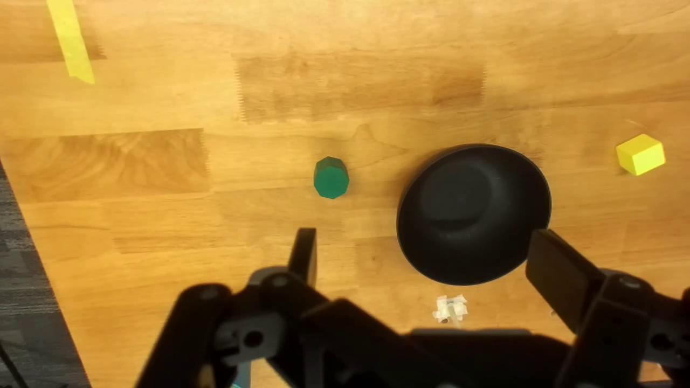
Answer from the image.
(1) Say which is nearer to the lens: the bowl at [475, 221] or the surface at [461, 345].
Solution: The surface at [461, 345]
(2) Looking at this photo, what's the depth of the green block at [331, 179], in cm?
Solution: 43.2 cm
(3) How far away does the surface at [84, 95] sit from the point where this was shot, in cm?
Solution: 42.2 cm
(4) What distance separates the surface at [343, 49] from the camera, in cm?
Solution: 41.8 cm
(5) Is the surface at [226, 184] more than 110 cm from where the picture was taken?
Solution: No
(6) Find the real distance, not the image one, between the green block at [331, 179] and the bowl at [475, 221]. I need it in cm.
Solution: 19.9 cm
